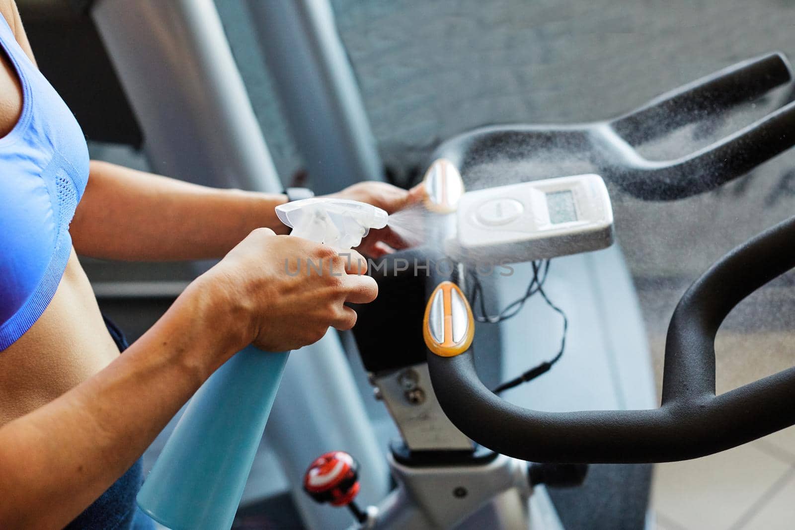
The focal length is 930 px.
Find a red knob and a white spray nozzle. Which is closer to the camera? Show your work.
Red knob: pixel (332, 478), depth ≈ 89.7 cm
White spray nozzle: pixel (332, 220), depth ≈ 66.5 cm
Compare the depths: 66.5 < 89.7
Closer to the camera: white spray nozzle
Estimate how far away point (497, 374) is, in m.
0.770
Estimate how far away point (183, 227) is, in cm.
80.2
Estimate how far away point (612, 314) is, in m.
0.820
